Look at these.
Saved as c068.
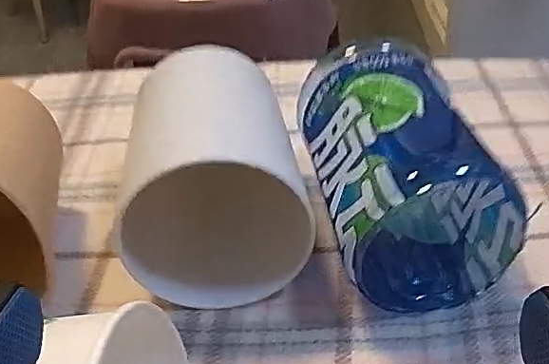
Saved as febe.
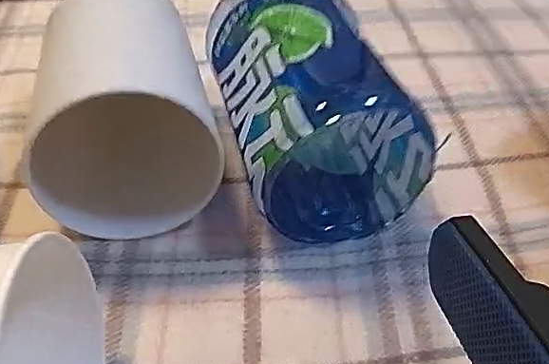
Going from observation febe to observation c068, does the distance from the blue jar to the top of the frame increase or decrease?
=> increase
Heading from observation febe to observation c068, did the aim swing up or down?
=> up
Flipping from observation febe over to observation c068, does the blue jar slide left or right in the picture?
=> right
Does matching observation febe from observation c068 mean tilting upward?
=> no
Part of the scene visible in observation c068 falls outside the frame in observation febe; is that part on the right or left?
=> left
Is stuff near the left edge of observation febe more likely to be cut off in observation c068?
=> no
